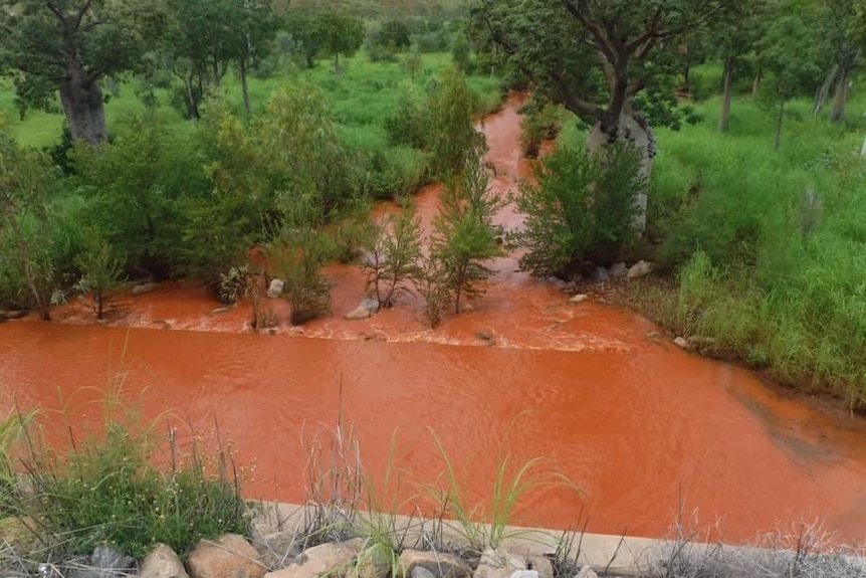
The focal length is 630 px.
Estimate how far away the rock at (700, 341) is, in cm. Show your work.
Edges: (686, 340), (715, 340)
Physical size: about 28.5 cm
Apparent size = 715 - 686 = 29 px
Distance = focal length * physical size / apparent size = 630 * 28.5 / 29 = 619.1 cm
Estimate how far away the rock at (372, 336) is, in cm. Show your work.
Edges: (360, 335), (388, 336)
Physical size: about 30.4 cm
Apparent size = sqrt((388 - 360)^2 + (336 - 335)^2) = 28 px
Distance = focal length * physical size / apparent size = 630 * 30.4 / 28 = 684.0 cm
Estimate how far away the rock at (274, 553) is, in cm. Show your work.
Edges: (261, 557), (296, 537)
Physical size: about 17.7 cm
Apparent size = sqrt((296 - 261)^2 + (557 - 537)^2) = 40 px
Distance = focal length * physical size / apparent size = 630 * 17.7 / 40 = 278.8 cm
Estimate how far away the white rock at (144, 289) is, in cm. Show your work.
Edges: (131, 291), (157, 285)
Physical size: about 34.1 cm
Apparent size = sqrt((157 - 131)^2 + (291 - 285)^2) = 27 px
Distance = focal length * physical size / apparent size = 630 * 34.1 / 27 = 795.7 cm
